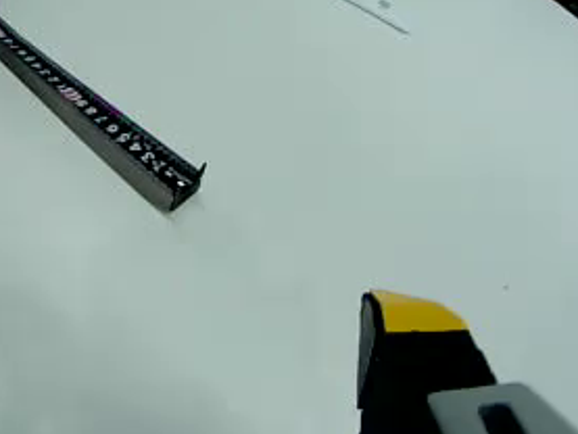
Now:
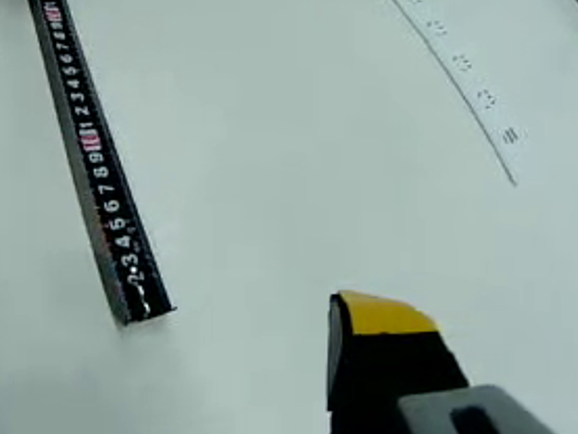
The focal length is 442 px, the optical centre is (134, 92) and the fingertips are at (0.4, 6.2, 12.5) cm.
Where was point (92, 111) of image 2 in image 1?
[61, 77]
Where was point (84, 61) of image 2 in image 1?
[36, 49]
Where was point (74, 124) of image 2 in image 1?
[52, 89]
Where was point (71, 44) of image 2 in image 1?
[20, 43]
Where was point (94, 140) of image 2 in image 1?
[74, 93]
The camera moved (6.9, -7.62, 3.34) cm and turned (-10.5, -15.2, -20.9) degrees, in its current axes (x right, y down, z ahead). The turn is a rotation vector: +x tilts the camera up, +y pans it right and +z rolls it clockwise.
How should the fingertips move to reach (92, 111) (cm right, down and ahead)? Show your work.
In image 1: (61, 77)
Lens distortion: small
Without the rotation = (61, 77) rotated by (10.5, 15.2, 20.9) degrees = (202, -8)
Disparity in y = -8 - 111 = -119 px
Pixels from centre = -8 - 92 = -100 px
Depth = (focal length · move down - pixels from centre · move ahead) / disparity = (442 · (-7.62) - (-100) · 3.34) / (-119) = (-3368.04 - (-334)) / (-119) = -3034.04 / (-119) = 25.5 cm
Right of the camera = (x - centre x) · depth / focal length = (92 - 134) · 25.5 / 442 = -2.4 cm
Down from the camera = (y - centre y) · depth / focal length = (111 - 92) · 25.5 / 442 = 1.1 cm
Offset = (right, down, depth) - fingertips = (-2.4, 1.1, 25.5) - (0.4, 6.2, 12.5) = (-2.8, -5.1, 13.0) cm
Would closing now pinch that exact spot? no
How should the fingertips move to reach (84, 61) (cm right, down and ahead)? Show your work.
In image 1: (36, 49)
Lens distortion: small
Without the rotation = (36, 49) rotated by (10.5, 15.2, 20.9) degrees = (188, -44)
Disparity in y = -44 - 61 = -105 px
Pixels from centre = -44 - 92 = -136 px
Depth = (focal length · move down - pixels from centre · move ahead) / disparity = (442 · (-7.62) - (-136) · 3.34) / (-105) = (-3368.04 - (-454.24)) / (-105) = -2913.8 / (-105) = 27.8 cm
Right of the camera = (x - centre x) · depth / focal length = (84 - 134) · 27.8 / 442 = -3.1 cm
Down from the camera = (y - centre y) · depth / focal length = (61 - 92) · 27.8 / 442 = -1.9 cm
Offset = (right, down, depth) - fingertips = (-3.1, -1.9, 27.8) - (0.4, 6.2, 12.5) = (-3.5, -8.1, 15.3) cm
Would closing now pinch that exact spot? no
